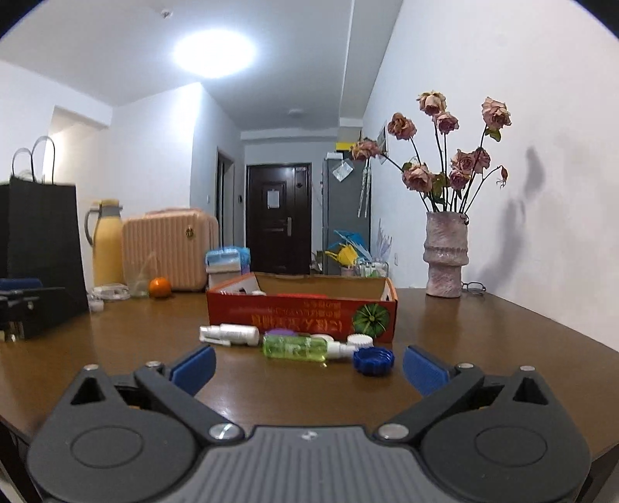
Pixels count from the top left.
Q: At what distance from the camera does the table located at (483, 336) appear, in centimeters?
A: 44.5 cm
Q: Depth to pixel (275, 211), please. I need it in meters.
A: 5.007 m
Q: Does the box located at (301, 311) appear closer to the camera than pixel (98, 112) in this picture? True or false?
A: true
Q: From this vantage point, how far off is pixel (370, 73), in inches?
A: 91.8 in
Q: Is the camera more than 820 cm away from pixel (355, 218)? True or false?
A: false
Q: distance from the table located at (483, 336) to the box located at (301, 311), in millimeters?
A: 328 mm
